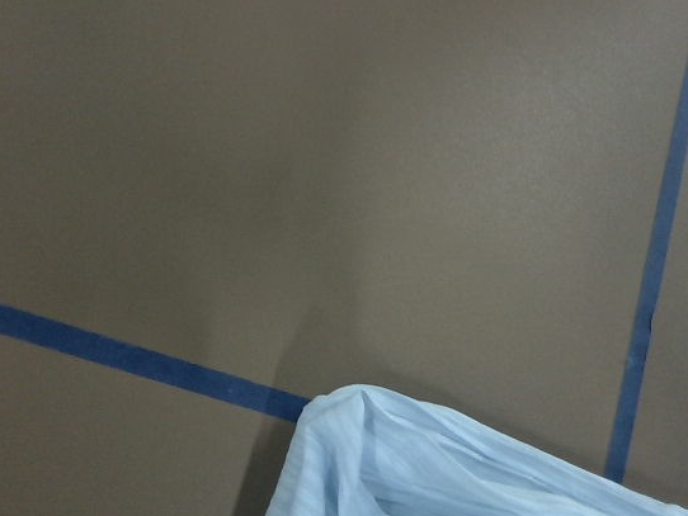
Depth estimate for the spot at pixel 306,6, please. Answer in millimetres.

~246 mm

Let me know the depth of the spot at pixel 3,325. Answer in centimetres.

~21.2 cm

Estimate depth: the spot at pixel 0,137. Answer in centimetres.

~21.8 cm

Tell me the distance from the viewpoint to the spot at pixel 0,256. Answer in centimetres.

~21.4 cm

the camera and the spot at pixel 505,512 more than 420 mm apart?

No

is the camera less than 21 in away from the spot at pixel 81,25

Yes

